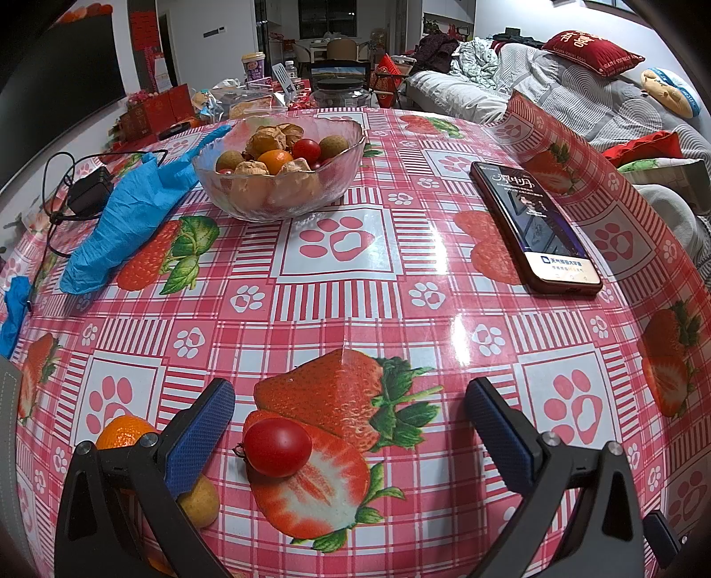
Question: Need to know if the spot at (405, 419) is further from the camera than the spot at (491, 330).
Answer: No.

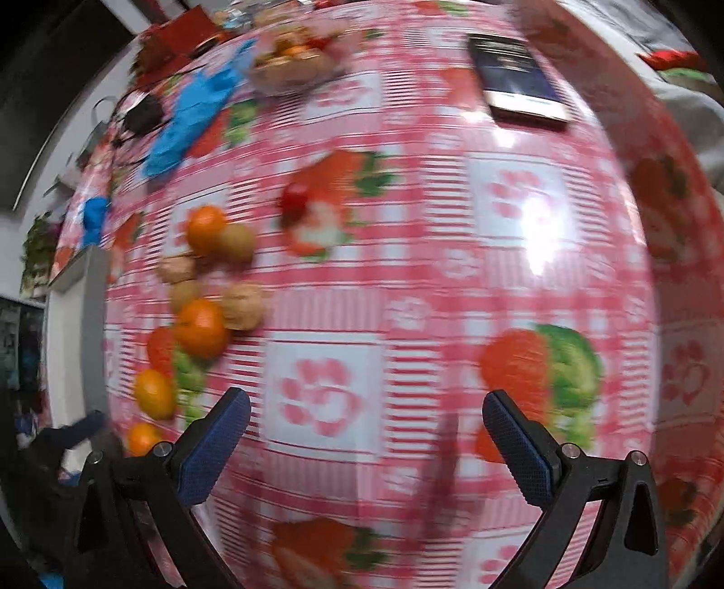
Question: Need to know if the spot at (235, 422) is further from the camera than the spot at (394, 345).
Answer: No.

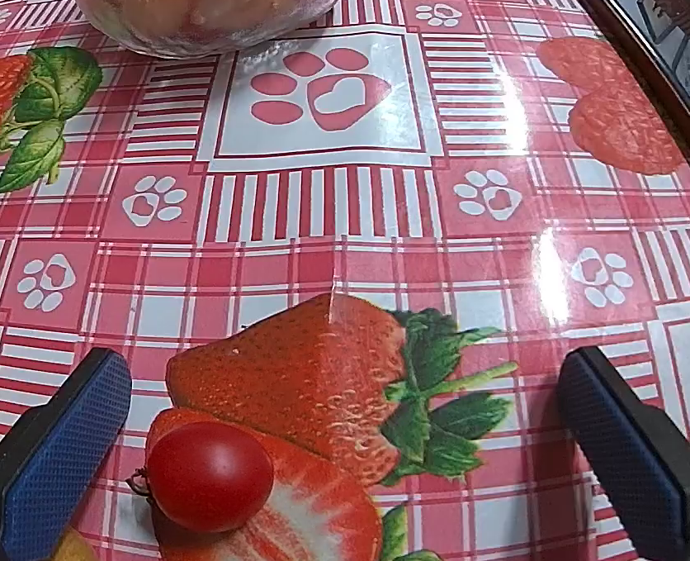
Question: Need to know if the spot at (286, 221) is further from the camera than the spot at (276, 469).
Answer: Yes.

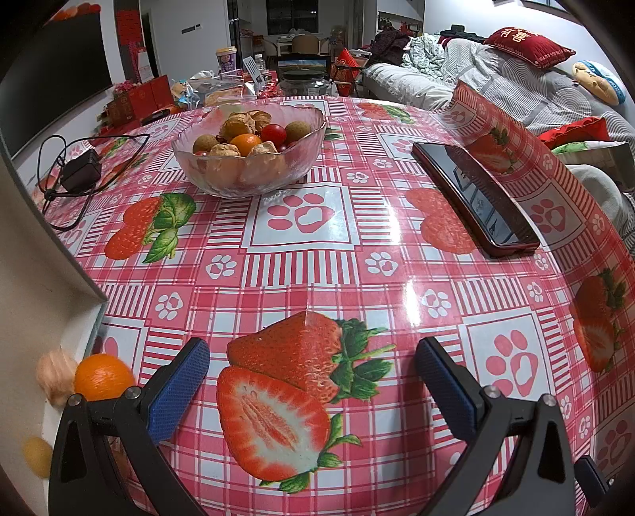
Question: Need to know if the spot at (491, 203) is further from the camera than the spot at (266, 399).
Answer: Yes.

